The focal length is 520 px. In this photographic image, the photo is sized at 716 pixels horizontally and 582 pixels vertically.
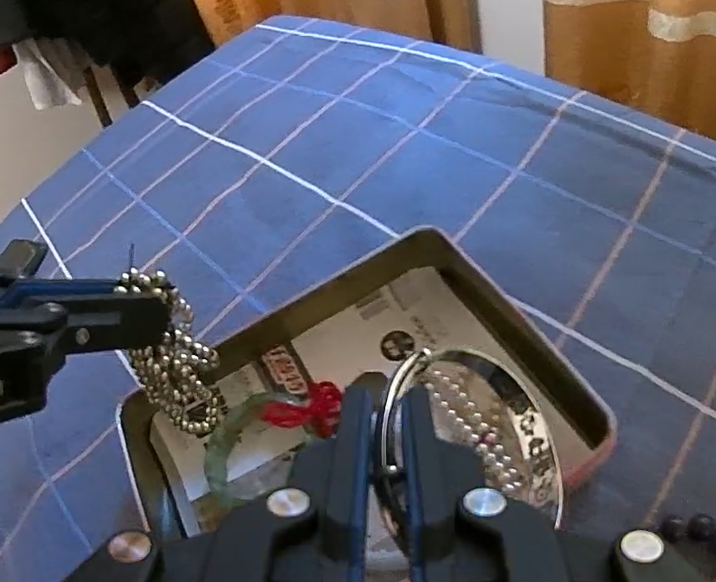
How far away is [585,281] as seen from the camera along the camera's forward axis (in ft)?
0.905

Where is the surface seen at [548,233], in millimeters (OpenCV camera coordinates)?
(118, -35, 302)

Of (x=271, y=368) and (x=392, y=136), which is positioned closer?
(x=271, y=368)

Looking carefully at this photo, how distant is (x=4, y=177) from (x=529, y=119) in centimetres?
141.7

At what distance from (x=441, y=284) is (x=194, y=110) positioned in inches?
13.77

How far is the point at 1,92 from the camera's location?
104.4cm

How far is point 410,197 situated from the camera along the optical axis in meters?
0.346

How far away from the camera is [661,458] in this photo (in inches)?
8.20

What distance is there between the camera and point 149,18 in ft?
3.096

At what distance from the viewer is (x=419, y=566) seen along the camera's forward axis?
0.067 metres

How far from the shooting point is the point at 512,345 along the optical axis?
257mm

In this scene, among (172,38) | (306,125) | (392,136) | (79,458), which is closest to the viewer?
(79,458)

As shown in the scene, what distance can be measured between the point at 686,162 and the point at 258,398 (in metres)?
0.316

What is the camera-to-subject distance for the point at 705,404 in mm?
215

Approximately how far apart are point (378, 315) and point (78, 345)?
0.184m

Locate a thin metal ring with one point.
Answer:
(389,413)

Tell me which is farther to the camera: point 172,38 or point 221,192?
point 172,38

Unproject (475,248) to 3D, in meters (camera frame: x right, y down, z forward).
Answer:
(0.072, -0.026, 0.309)
